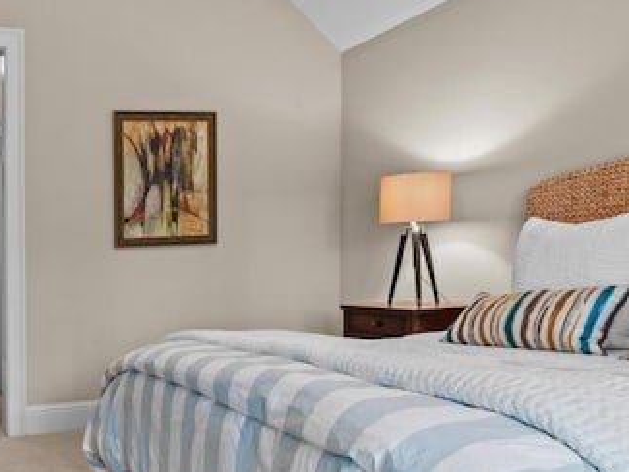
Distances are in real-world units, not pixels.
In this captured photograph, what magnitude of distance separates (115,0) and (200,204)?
3.96 feet

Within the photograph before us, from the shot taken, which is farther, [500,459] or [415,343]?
[415,343]

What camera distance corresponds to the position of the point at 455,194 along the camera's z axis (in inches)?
181

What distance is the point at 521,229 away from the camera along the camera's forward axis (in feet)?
13.0

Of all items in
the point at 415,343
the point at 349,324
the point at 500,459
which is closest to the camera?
the point at 500,459

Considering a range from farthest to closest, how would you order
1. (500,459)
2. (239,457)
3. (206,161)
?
(206,161) > (239,457) > (500,459)

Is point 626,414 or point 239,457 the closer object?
point 626,414

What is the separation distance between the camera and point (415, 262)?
4.49 metres

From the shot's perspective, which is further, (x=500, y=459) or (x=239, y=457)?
(x=239, y=457)

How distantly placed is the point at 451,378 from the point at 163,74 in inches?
155

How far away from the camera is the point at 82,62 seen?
5225 mm

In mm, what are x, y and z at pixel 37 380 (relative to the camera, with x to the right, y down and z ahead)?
(-1482, 776, 5134)

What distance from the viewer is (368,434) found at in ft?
5.30

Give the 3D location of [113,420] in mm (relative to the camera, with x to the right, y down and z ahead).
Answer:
(-697, 642, 3302)

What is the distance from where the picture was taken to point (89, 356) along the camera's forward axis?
206 inches

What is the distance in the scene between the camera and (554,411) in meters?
1.48

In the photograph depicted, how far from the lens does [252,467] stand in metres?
2.16

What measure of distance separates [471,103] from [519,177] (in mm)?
525

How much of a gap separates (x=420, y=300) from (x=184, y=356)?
1.98 m

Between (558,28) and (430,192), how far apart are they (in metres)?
0.94

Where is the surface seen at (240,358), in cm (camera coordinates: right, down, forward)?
(-20, 34, 259)

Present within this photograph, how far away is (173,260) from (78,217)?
1.87 ft

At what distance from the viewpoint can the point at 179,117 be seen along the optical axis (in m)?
5.39
